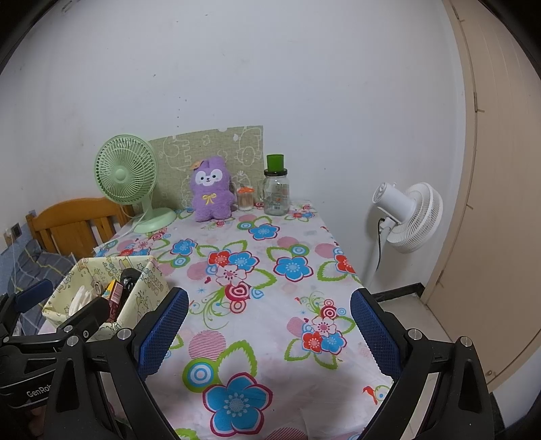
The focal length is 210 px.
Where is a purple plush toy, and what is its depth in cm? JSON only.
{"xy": [209, 183], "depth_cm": 63.4}
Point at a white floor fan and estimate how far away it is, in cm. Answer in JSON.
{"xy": [414, 211], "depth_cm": 61.8}
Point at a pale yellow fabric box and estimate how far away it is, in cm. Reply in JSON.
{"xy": [151, 289], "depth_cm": 27.5}
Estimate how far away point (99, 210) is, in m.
0.689
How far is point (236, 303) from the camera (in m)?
0.344
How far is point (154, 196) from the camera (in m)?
0.739
